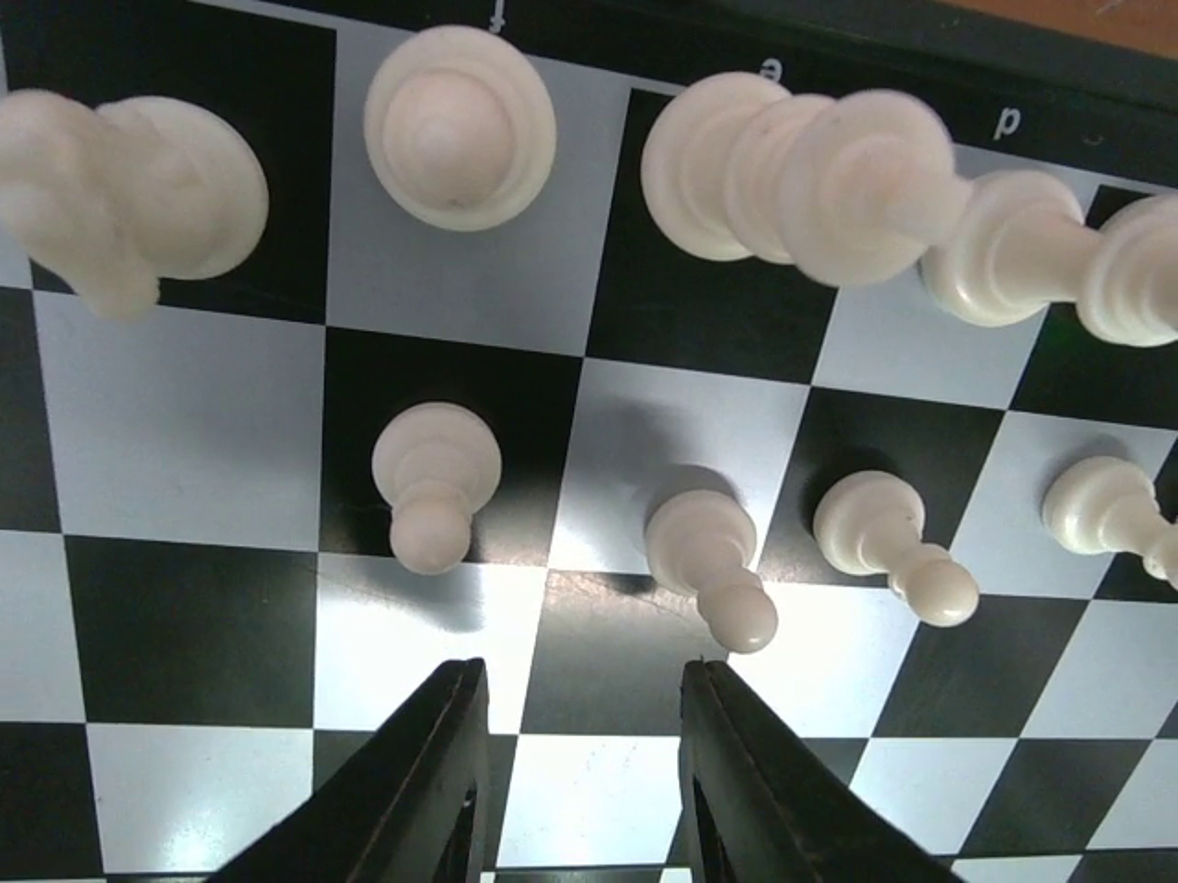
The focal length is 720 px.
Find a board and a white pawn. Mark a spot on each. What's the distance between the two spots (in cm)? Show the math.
Board: at (214, 624), depth ≈ 9.9 cm
White pawn: at (869, 519), depth ≈ 9.9 cm
Offset across the image ≈ 9.2 cm
Depth offset = 9.9 - 9.9 = 0.0 cm
Straight-line distance = √(offset across the image² + depth offset²) = √(9.2² + 0.0²) = 9.2 cm
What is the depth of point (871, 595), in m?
0.114
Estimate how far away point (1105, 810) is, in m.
0.148
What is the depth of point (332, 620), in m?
0.102
